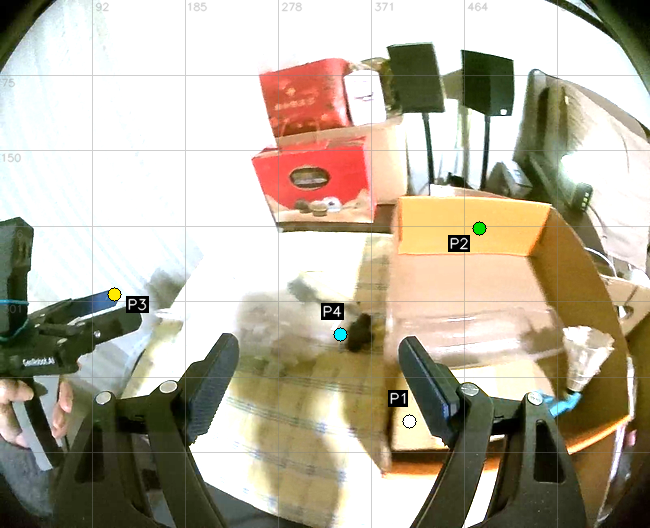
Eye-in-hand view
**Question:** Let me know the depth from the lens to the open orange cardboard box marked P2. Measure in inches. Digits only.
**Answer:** 11.0

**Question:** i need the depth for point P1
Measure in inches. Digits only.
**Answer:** 5.4

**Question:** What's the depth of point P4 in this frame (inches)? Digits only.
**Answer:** 11.1

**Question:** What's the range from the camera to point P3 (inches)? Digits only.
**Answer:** 8.3

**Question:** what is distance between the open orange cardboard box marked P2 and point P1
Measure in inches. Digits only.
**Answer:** 10.4

